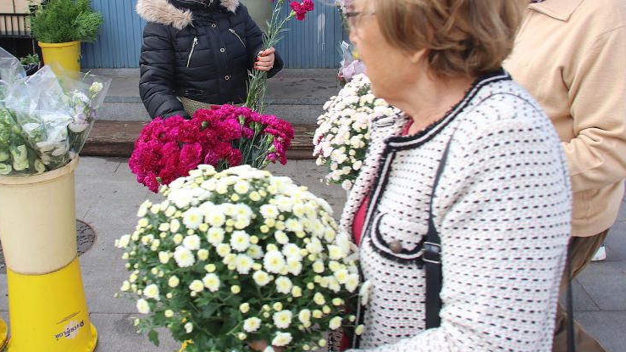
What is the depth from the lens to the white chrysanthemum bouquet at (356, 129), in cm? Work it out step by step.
Opposite edges: (368, 78), (318, 165)
Physical size across the line of sight ≈ 34.6 cm
Size in pixels = √((368 - 318)² + (165 - 78)²) = 100 px
Focal length ≈ 620 px
Depth = focal length × physical size / size in pixels = 620 × 34.6 / 100 = 214.5 cm
